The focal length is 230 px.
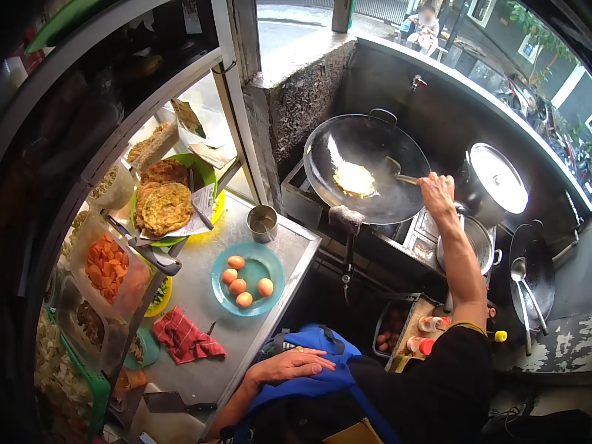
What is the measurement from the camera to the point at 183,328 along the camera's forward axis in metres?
0.578

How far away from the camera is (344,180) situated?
83.4 centimetres

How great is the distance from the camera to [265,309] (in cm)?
61.7

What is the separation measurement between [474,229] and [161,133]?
1.015m

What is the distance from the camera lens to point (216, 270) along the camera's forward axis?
0.651 metres

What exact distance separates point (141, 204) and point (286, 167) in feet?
1.803

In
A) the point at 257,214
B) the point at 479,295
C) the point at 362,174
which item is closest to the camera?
the point at 479,295

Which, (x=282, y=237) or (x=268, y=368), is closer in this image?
(x=268, y=368)

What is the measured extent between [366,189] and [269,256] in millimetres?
445

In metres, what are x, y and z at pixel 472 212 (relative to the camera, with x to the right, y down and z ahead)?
(0.647, -0.041, 0.655)

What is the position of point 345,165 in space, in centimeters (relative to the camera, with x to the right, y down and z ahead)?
(19.1, -22.0, 85.4)

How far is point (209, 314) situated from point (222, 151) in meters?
0.483

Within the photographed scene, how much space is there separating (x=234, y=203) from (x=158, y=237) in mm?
390

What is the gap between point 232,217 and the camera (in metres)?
0.748

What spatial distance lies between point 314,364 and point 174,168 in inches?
19.77

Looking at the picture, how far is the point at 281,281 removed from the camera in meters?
0.645

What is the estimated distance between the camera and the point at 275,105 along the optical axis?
22.52 inches

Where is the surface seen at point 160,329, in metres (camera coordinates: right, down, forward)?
(-0.439, 0.333, 0.568)

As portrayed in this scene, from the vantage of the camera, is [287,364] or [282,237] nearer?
[287,364]

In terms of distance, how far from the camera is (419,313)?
65.6 cm

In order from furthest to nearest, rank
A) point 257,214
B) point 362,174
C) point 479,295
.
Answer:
point 362,174
point 257,214
point 479,295

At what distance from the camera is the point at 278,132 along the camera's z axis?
2.194 feet
